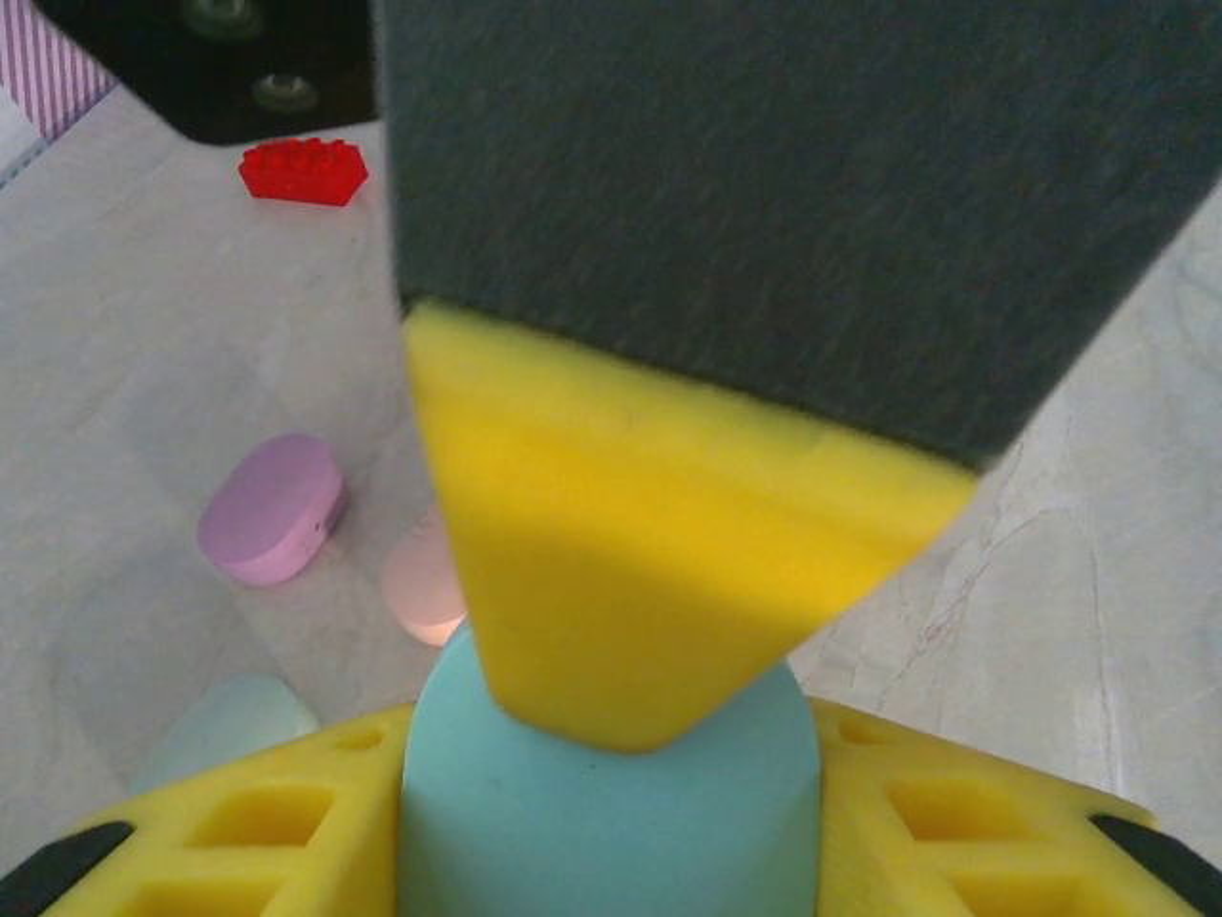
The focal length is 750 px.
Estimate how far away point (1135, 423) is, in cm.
28.8
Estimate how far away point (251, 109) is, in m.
0.114
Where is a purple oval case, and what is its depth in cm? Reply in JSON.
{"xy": [273, 507], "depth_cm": 27.6}
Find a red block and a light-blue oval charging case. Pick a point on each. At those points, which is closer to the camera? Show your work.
Red block: at (300, 170), depth: about 41.8 cm
Light-blue oval charging case: at (611, 812), depth: about 6.4 cm
Comparison: 6.4 < 41.8
Answer: light-blue oval charging case
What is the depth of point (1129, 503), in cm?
26.9
